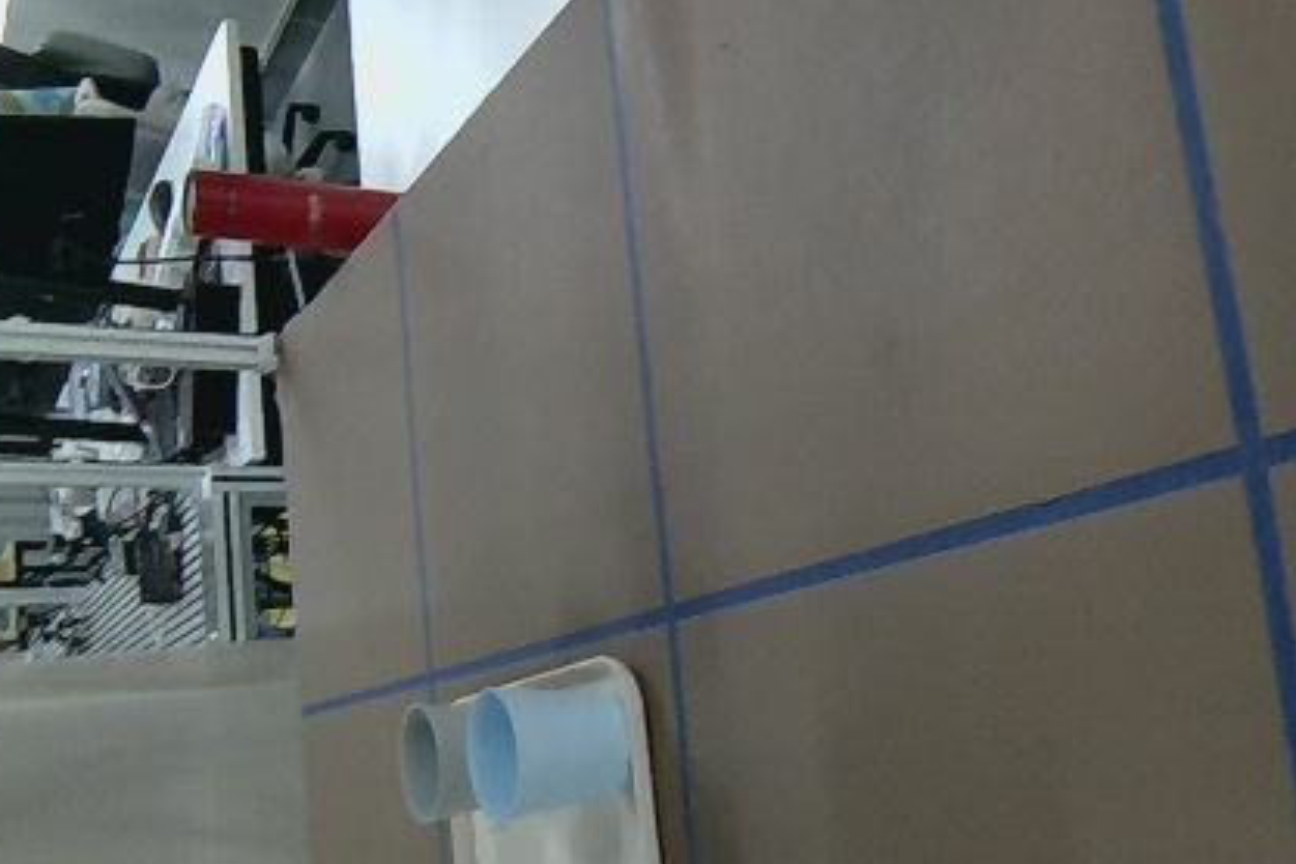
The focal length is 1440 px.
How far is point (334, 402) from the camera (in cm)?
137.3
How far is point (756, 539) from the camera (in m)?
0.729
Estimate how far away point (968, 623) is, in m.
0.591
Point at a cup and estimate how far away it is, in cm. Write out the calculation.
Position in the image: (551, 744)
Edge pixels: (470, 752), (629, 752)
Size in pixels = 629 − 470 = 159 px
Real size ≈ 9.6 cm
Depth = focal length × real size / size in pixels = 1440 × 9.6 / 159 = 86.9 cm
